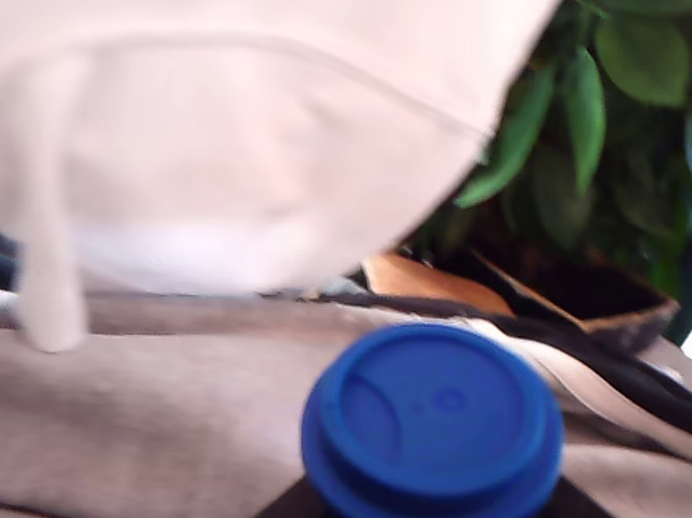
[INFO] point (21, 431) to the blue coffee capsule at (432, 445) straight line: 8.3 inches
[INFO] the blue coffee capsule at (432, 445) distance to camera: 3.4 inches
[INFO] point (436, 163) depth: 11.9 inches
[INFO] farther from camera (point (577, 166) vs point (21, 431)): Point (577, 166)
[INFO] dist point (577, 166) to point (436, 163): 4.0 inches
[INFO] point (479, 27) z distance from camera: 11.2 inches
